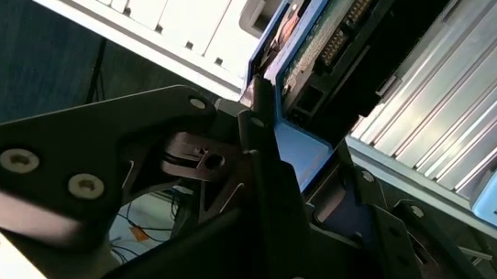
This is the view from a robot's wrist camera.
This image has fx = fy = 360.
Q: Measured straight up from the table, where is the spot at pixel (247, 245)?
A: It's 379 mm up.
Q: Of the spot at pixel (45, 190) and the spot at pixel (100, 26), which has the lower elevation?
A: It's the spot at pixel (100, 26).
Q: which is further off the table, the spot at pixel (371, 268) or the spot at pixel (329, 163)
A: The spot at pixel (371, 268) is higher.
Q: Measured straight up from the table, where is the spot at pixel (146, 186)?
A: Its height is 354 mm.
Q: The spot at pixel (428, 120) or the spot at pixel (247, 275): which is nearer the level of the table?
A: The spot at pixel (428, 120) is lower.
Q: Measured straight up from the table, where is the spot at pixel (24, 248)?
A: Its height is 389 mm.
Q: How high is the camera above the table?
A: The camera is at 436 mm.
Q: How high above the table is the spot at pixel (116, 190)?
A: It's 378 mm up.
